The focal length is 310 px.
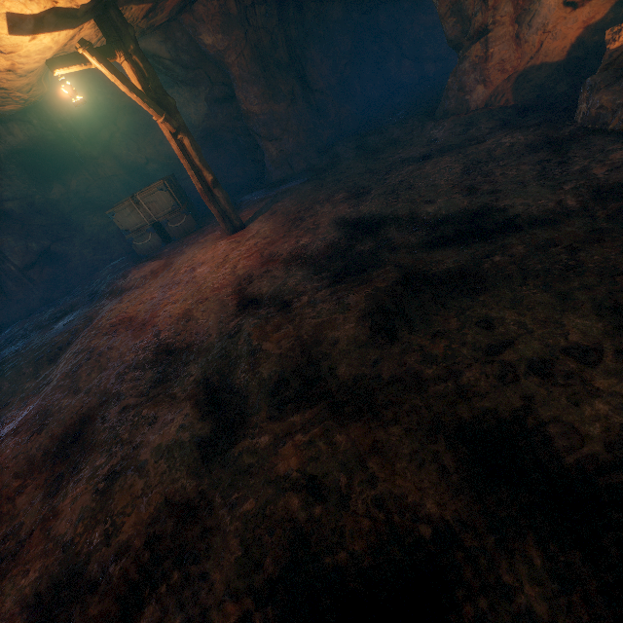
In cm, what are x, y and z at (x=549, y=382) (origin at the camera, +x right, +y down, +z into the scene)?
(161, 48, 210)

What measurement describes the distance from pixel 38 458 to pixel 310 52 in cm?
1390

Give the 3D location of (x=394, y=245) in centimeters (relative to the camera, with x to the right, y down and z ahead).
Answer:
(120, -94, 447)

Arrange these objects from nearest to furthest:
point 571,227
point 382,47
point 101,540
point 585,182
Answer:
point 101,540, point 571,227, point 585,182, point 382,47

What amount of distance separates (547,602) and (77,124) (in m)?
15.4

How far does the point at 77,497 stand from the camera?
306 centimetres

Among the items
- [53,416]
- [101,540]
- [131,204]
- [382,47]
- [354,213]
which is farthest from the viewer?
[382,47]

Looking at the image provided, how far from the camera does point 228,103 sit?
11.1 m

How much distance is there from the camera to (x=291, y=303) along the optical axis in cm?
421

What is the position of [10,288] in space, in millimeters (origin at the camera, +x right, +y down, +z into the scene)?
(-10647, -808, 11008)

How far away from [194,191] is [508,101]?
11.3 metres

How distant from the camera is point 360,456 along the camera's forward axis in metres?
2.27

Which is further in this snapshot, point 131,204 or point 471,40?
point 131,204

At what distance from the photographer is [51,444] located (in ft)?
13.1

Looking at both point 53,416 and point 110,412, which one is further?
point 53,416

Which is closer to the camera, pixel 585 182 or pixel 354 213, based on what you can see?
pixel 585 182

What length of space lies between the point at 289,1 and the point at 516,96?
7.99 metres

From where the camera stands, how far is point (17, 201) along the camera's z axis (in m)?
11.3

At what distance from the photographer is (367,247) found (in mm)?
4742

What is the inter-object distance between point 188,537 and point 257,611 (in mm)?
806

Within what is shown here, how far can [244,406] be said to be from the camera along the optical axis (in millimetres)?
3166

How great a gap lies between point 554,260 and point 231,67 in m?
10.4

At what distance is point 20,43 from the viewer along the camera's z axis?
5.38 meters
